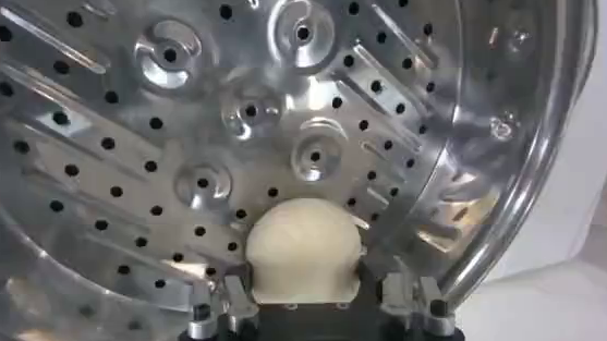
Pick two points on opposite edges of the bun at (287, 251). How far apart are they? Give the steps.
Physical size ~ 6.7 cm
Opposite edges: (245, 252), (362, 250)
Size in the image = sqrt((362 - 245)**2 + (252 - 250)**2) = 117 px
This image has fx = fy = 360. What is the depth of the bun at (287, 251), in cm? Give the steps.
Distance = focal length * physical size / size in the image = 360 * 6.7 / 117 = 20.6 cm
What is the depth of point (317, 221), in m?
0.201
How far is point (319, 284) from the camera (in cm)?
19.5
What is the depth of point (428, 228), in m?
0.235
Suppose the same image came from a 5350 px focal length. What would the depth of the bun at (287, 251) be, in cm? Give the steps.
Distance = focal length * physical size / size in the image = 5350 * 6.7 / 117 = 306.4 cm
